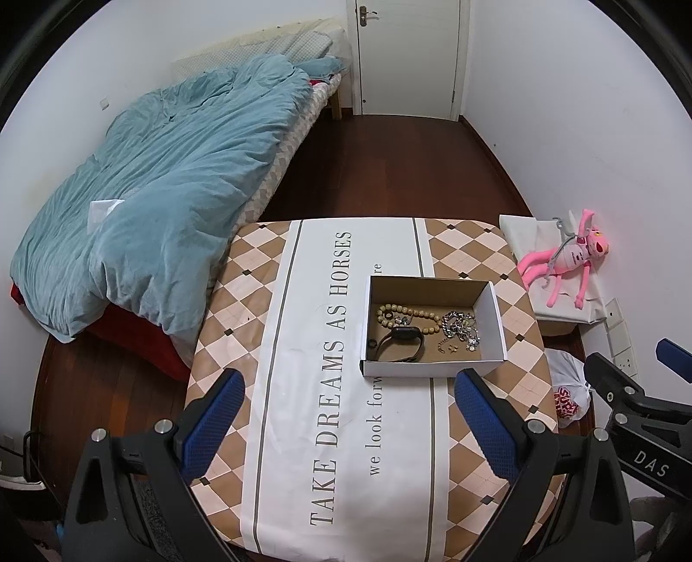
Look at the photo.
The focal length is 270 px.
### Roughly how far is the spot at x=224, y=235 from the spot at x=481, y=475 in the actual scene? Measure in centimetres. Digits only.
59.0

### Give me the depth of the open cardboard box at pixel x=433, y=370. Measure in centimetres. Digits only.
30.0

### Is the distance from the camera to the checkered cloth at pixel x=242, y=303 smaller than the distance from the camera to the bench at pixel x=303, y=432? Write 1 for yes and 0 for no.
0

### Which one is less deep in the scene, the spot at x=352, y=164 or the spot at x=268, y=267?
spot at x=268, y=267

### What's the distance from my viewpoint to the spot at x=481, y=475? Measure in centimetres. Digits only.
25.3

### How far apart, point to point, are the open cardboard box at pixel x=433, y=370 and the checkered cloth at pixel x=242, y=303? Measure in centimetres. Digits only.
31.1

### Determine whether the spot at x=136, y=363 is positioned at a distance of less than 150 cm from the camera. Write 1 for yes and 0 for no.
1

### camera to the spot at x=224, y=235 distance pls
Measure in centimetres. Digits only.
47.6

